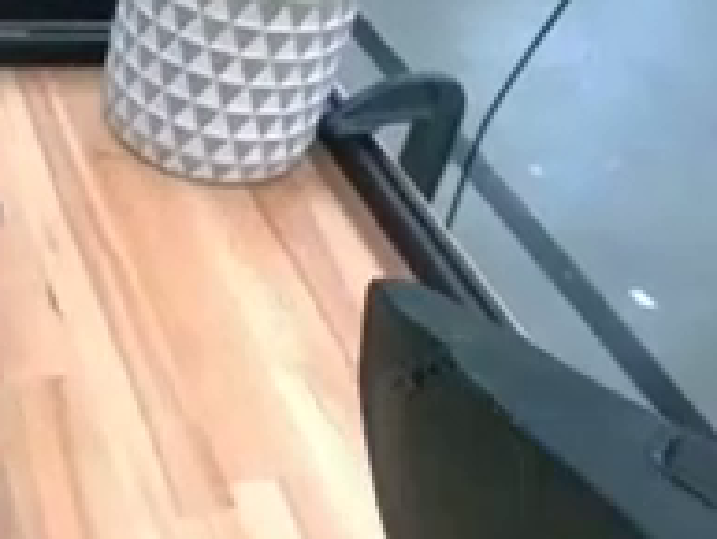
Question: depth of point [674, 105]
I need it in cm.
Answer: Around 290.2cm.

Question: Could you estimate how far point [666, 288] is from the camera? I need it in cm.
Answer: Around 232.3cm.

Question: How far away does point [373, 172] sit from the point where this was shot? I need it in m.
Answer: Around 0.722m.

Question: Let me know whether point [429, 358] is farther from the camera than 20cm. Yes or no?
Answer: No.

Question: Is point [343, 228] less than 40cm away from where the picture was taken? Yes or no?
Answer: No.

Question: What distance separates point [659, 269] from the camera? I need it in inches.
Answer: Around 92.8in.

